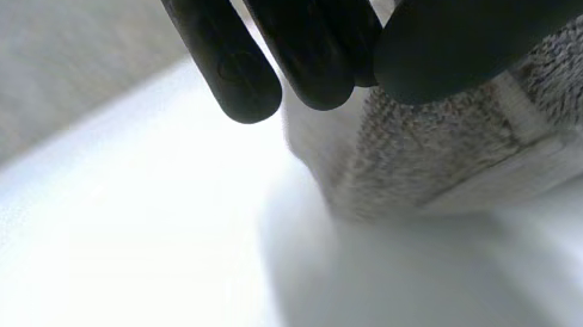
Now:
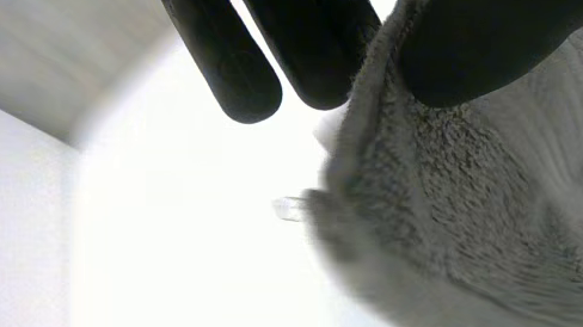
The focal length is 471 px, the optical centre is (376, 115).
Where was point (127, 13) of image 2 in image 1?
[76, 61]
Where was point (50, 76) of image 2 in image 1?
out of view
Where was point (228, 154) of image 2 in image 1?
[87, 243]
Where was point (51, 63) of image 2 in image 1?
out of view
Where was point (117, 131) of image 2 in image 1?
[7, 190]
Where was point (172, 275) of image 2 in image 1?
out of view
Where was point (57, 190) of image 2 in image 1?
out of view
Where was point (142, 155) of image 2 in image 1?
[8, 224]
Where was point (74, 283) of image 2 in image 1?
out of view
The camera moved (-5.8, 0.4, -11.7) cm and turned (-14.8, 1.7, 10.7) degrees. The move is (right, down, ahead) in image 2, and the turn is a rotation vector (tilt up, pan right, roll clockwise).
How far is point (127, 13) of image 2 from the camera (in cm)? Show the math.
Match in image 1: (76, 61)
Lens distortion: small
Without the rotation = (76, 61) rotated by (14.8, -1.7, -10.7) degrees = (23, -6)
Shift in x = 23 - 127 = -104 px
Pixels from centre = 23 - 376 = -353 px
Depth = (focal length · move right - pixels from centre · move ahead) / shift = (471 · (-5.8) - (-353) · (-11.7)) / (-104) = (-2731.8 - 4130.1) / (-104) = -6861.9 / (-104) = 66.0 cm
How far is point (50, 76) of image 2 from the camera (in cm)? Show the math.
Match in image 1: out of view, so can't triangulate
Depth ≈ 64.9 cm
